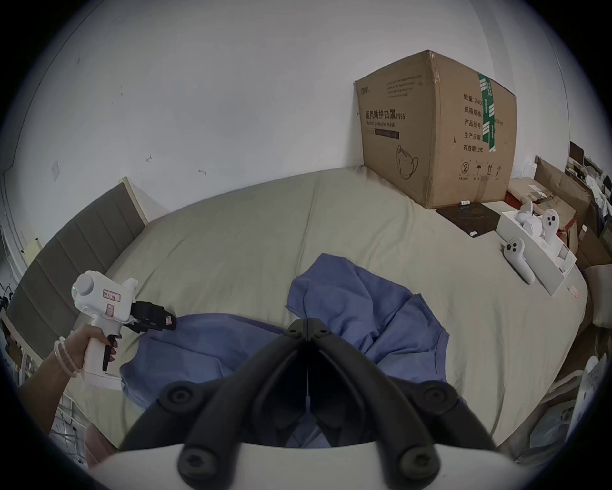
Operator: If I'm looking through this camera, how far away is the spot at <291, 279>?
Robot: 0.362m
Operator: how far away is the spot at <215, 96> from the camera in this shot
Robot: 0.666m
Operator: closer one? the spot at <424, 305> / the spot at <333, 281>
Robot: the spot at <424, 305>
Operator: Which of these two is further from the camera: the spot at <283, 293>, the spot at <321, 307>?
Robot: the spot at <283, 293>
